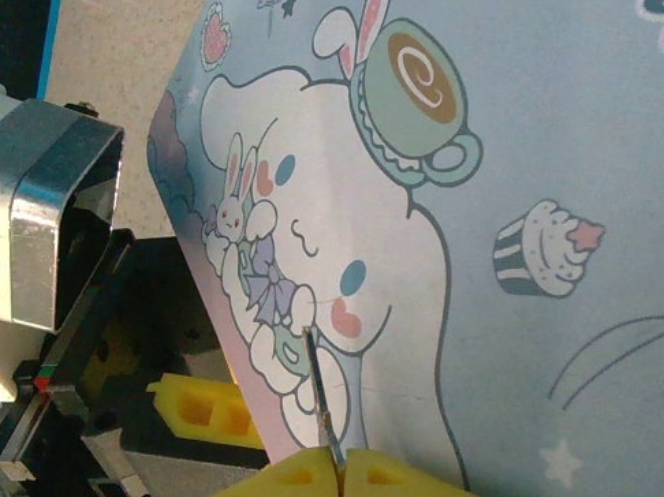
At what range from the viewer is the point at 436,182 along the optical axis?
0.093 metres

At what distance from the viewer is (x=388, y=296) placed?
0.323ft

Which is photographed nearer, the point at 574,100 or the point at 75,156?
the point at 574,100

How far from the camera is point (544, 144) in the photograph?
0.080 m

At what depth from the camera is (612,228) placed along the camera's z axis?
71 mm

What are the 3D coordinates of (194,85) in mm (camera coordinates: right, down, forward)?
(-41, -49, 162)

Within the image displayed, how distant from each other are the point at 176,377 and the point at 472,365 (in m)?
0.090

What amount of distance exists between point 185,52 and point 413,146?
102 millimetres

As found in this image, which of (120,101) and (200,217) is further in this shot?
(120,101)

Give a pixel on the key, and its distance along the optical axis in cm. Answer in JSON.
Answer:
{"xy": [319, 385], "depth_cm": 10.8}

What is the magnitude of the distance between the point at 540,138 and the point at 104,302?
13.6 centimetres

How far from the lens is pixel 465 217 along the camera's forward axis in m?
0.088

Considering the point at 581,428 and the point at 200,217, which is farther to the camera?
the point at 200,217

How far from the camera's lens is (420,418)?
0.296 ft

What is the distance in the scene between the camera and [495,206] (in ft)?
0.277

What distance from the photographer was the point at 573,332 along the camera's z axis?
0.240 ft

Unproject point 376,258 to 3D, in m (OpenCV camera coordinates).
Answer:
(0.008, 0.002, 0.102)
